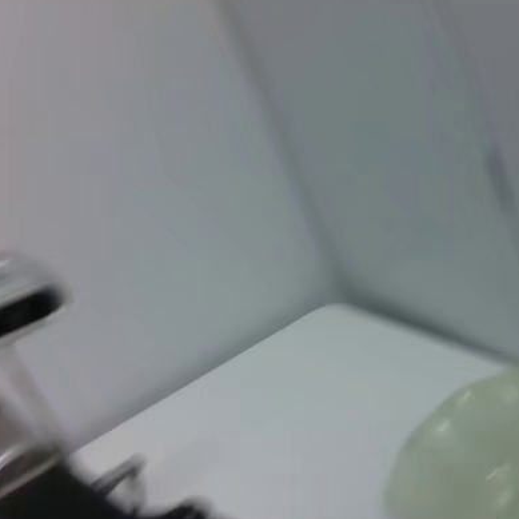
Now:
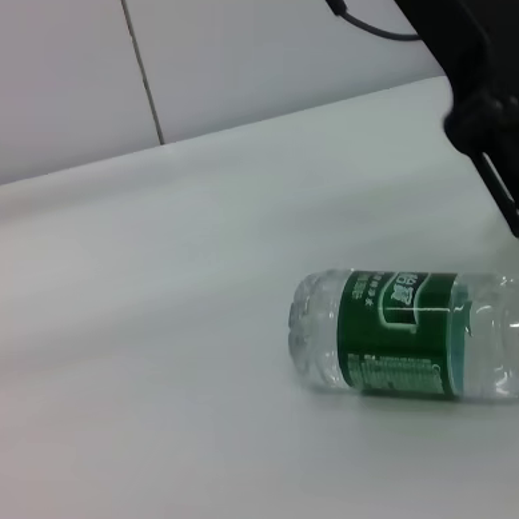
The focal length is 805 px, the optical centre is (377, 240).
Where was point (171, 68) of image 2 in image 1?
[64, 375]
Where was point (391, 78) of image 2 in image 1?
[283, 314]
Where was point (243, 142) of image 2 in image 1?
[150, 430]
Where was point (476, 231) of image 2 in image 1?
[382, 516]
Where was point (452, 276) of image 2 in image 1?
out of view
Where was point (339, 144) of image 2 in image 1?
[243, 415]
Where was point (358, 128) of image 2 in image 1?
[259, 389]
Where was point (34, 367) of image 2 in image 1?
out of view
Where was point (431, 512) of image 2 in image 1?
out of view
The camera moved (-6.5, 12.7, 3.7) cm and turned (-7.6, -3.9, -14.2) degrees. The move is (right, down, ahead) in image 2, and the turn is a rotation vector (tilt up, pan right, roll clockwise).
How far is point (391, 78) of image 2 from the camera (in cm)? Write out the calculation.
Same point in image 1: (283, 314)
Lens distortion: small
With the camera's turn undone = (283, 314) rotated by (7.6, 3.9, 14.2) degrees = (336, 190)
Shift in y = 190 - 78 = 112 px
Pixels from centre = 190 - 240 = -50 px
Depth = (focal length * move down - pixels from centre * move ahead) / shift = (805 * 12.7 - (-50) * 3.7) / 112 = (10223.5 - (-185)) / 112 = 10408.5 / 112 = 92.9 cm
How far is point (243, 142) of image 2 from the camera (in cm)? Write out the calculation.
Same point in image 1: (150, 430)
Lens distortion: small
With the camera's turn undone = (150, 430) rotated by (7.6, 3.9, 14.2) degrees = (186, 267)
Shift in y = 267 - 142 = 125 px
Pixels from centre = 267 - 240 = 27 px
Depth = (focal length * move down - pixels from centre * move ahead) / shift = (805 * 12.7 - 27 * 3.7) / 125 = (10223.5 - 99.9) / 125 = 10123.6 / 125 = 81.0 cm
